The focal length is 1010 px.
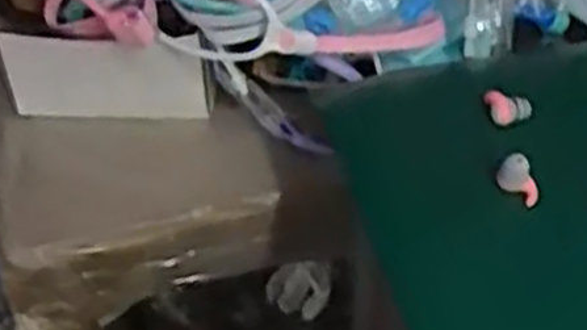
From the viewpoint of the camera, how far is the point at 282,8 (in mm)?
576

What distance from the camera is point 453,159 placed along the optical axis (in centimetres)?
54.6

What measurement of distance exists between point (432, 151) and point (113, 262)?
0.20m

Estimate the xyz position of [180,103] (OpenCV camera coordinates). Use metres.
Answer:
(-0.072, -0.039, 0.643)

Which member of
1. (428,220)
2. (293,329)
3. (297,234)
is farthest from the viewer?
(293,329)

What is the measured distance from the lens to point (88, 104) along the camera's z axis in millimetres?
675

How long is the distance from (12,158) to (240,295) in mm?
339

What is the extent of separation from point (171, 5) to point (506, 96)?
0.674ft

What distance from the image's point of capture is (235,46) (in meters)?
0.59

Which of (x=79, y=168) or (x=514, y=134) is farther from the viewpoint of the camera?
(x=79, y=168)

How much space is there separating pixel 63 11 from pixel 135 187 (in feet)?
0.39

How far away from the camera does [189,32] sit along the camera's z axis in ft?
2.00

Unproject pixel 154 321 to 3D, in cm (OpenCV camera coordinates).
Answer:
(-13.0, 14.6, 93.6)

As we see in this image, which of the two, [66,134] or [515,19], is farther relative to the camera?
[66,134]

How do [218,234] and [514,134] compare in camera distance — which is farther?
[218,234]

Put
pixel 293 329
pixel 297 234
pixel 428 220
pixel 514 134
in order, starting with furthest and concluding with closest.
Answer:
pixel 293 329 > pixel 297 234 > pixel 428 220 > pixel 514 134

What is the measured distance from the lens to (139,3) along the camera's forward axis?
573 mm

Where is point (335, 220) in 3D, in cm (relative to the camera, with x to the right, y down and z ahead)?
(2.5, 3.3, 61.5)

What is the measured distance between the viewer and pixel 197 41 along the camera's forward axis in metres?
0.61

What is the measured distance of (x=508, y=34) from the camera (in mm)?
591

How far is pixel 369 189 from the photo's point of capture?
1.936 feet

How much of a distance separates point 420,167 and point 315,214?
7.8 centimetres

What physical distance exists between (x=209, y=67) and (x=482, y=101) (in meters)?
0.17
